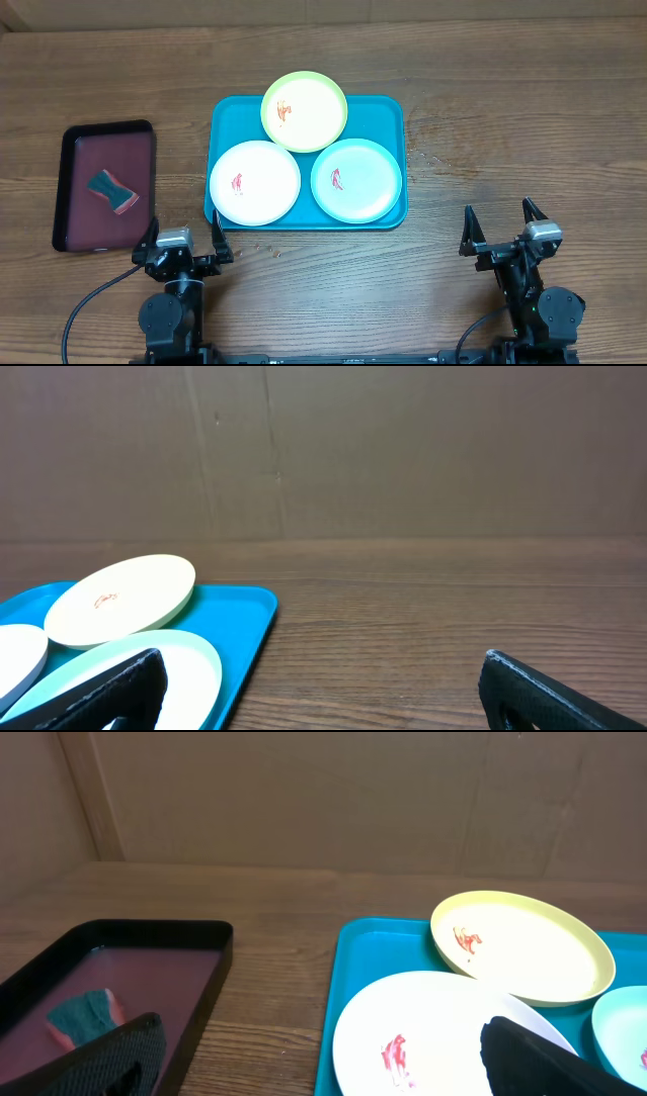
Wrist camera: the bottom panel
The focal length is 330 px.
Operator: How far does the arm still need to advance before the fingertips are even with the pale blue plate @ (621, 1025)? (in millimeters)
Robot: 146 mm
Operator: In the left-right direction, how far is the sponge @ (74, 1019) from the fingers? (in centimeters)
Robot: 20.5 cm to the left
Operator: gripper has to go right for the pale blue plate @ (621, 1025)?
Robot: yes
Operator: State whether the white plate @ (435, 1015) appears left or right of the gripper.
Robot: right
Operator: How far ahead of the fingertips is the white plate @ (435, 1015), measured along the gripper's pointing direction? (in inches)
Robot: 6.5 in
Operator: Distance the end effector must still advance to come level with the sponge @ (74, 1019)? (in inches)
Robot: 5.2 in
